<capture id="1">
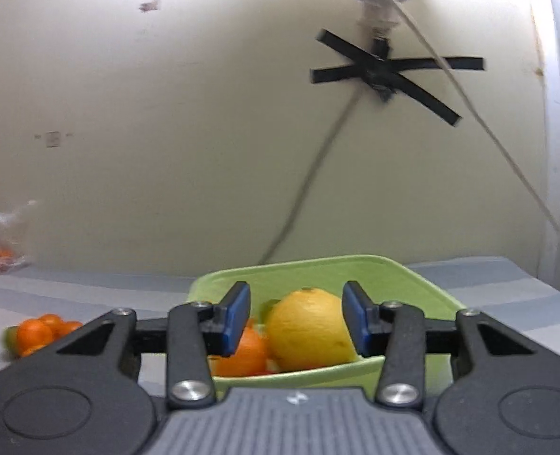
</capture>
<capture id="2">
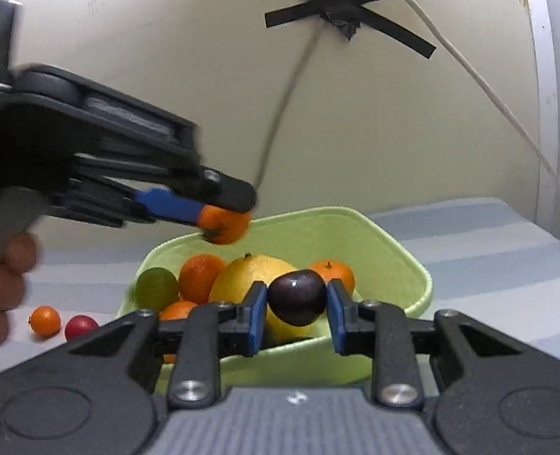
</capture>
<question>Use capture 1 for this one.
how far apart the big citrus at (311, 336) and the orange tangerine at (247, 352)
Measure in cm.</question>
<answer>3.9 cm.</answer>
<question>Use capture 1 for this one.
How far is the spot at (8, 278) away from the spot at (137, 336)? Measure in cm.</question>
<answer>56.1 cm.</answer>
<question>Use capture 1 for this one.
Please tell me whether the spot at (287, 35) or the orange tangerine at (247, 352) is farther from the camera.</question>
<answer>The spot at (287, 35).</answer>
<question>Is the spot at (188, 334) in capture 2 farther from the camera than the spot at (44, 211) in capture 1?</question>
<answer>No.</answer>
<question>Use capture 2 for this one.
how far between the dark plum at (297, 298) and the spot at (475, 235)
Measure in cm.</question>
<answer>25.4 cm.</answer>
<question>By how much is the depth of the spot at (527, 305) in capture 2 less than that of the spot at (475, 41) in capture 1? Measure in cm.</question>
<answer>17.6 cm.</answer>
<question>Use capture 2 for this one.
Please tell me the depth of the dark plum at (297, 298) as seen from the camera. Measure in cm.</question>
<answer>13.3 cm.</answer>
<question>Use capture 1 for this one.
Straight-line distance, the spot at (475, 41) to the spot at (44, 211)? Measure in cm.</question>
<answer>70.2 cm.</answer>
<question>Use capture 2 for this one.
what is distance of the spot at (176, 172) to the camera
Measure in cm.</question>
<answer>14.2 cm.</answer>
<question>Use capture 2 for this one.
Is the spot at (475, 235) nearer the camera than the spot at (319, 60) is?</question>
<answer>Yes.</answer>
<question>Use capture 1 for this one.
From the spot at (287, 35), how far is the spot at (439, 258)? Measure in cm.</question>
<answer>35.3 cm.</answer>
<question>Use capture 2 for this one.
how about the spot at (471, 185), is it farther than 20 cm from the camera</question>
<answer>Yes.</answer>
